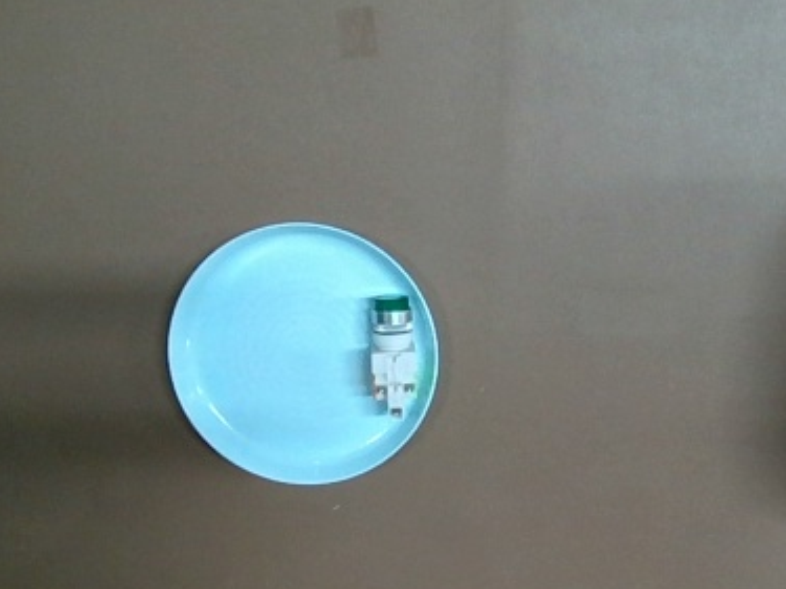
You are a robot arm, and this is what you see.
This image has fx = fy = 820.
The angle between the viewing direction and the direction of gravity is 10°.
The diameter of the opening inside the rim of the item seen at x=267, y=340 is 17.4 centimeters.
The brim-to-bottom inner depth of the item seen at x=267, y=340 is 1.2 centimeters.
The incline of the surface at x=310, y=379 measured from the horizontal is 1°.
